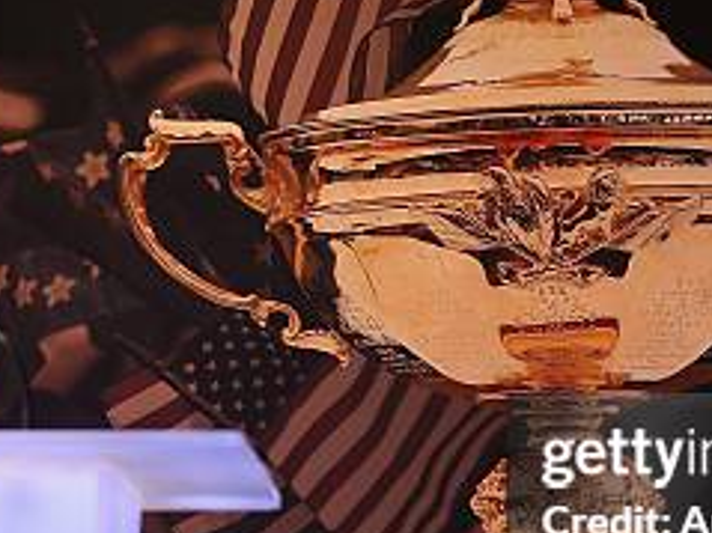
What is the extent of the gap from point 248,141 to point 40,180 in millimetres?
330

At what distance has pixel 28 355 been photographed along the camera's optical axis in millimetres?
8209

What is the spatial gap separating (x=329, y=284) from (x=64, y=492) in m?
2.32

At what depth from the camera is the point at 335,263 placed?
26.9 feet

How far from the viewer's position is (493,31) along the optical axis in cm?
810

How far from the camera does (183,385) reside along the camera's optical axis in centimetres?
820

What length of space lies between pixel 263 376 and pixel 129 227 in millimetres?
312

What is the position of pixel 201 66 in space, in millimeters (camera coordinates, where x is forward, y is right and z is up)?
(8172, -240, 309)

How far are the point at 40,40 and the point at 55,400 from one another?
56 cm

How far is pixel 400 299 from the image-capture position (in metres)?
8.20

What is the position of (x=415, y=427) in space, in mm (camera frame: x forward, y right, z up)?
(8218, 93, -251)

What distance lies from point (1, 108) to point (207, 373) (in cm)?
52

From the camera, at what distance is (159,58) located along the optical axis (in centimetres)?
816

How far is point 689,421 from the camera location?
820 centimetres

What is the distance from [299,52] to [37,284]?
54 centimetres

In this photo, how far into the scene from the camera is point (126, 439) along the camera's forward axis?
581cm

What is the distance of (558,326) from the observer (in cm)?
818

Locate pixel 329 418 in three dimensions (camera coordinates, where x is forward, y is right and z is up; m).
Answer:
(8.21, -0.04, -0.24)
